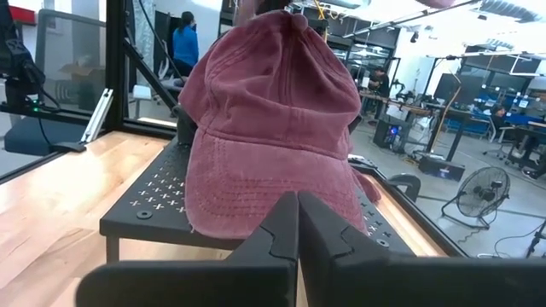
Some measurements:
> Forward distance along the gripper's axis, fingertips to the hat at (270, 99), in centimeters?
13.0 cm
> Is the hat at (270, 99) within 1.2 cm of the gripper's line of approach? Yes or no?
no
